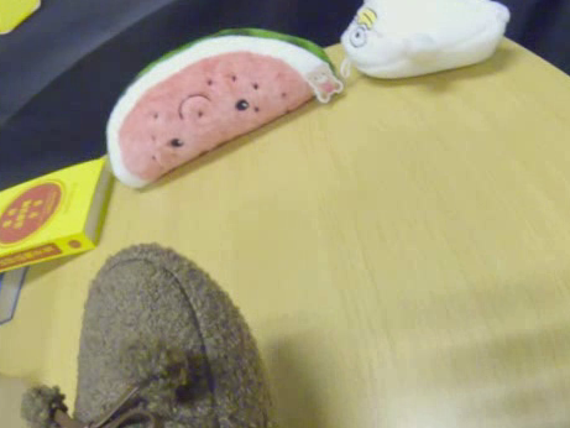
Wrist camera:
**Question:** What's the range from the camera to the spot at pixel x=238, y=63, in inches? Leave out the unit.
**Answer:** 16.6

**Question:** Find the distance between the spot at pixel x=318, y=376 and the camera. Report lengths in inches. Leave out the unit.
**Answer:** 10.1

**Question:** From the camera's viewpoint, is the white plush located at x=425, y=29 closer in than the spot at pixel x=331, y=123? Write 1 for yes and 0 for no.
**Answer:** 1

